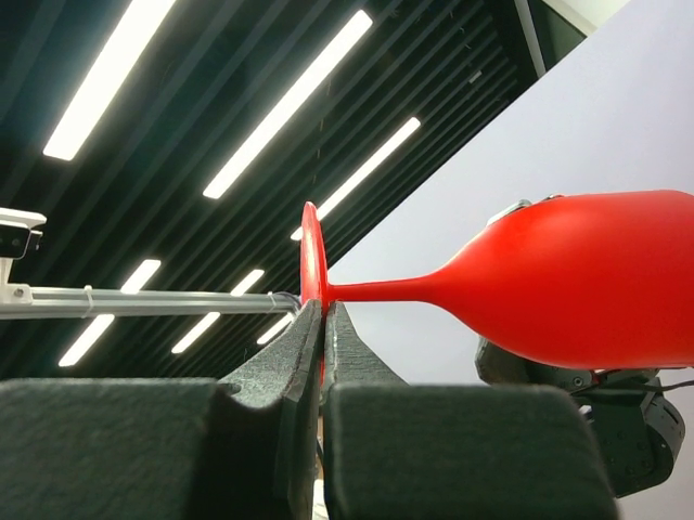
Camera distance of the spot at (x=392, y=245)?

0.89 metres

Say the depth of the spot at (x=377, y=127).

2.51 metres

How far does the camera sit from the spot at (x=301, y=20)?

1.68 metres

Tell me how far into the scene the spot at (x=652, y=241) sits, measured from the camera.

0.15 metres

